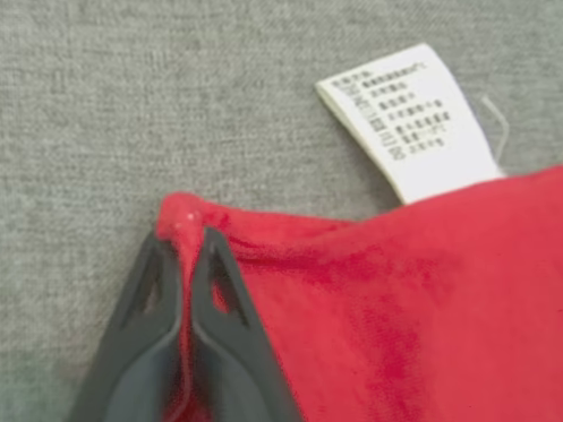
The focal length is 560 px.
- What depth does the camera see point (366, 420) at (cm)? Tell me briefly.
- From the lens, point (366, 420) is about 9.0 centimeters away.
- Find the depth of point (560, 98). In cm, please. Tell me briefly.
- Point (560, 98) is at a depth of 13.0 centimeters.
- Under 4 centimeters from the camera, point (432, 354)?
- No.
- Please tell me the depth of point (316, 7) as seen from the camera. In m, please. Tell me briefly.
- Measured from the camera, point (316, 7) is 0.115 meters away.
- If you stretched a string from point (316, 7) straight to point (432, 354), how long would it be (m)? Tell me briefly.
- Going straight from point (316, 7) to point (432, 354) covers 0.069 meters.
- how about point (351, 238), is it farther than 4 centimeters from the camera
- Yes.
